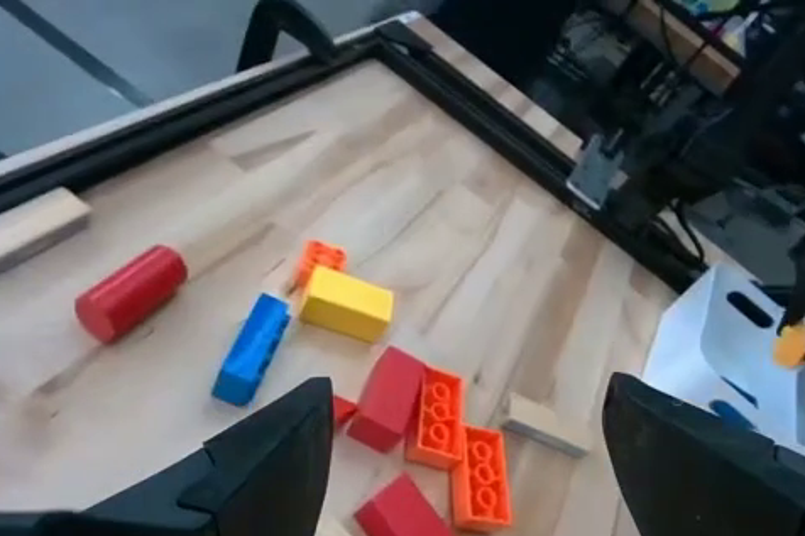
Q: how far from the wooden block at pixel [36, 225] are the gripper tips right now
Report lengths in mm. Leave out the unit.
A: 327
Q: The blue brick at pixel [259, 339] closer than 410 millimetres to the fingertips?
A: yes
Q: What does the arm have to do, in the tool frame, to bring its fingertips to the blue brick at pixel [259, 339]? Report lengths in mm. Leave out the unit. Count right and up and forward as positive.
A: [-105, -74, 208]
